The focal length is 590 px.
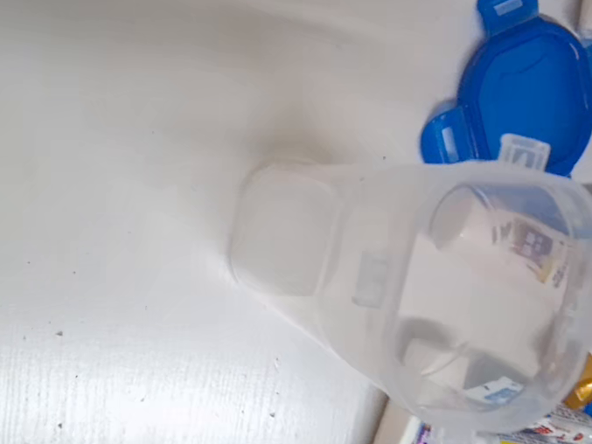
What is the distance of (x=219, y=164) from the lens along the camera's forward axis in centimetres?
28.8

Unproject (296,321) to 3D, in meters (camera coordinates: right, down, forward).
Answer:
(-0.003, 0.049, 0.311)

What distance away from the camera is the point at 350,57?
1.029 feet

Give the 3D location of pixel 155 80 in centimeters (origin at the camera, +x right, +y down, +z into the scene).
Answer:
(-6.7, -6.1, 26.9)

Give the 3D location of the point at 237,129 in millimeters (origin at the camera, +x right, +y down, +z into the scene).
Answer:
(-31, -42, 290)

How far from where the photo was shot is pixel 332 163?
1.034 feet

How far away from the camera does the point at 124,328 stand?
273 millimetres

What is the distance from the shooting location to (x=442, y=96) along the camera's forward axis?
1.121ft

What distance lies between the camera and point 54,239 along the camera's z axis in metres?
0.254

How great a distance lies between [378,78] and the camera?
32.2 cm

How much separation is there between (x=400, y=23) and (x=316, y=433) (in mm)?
208

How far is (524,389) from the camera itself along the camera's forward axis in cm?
19.7

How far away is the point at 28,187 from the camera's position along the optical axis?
0.808 feet

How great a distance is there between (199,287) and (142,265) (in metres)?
0.032

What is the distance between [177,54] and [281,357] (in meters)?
0.155
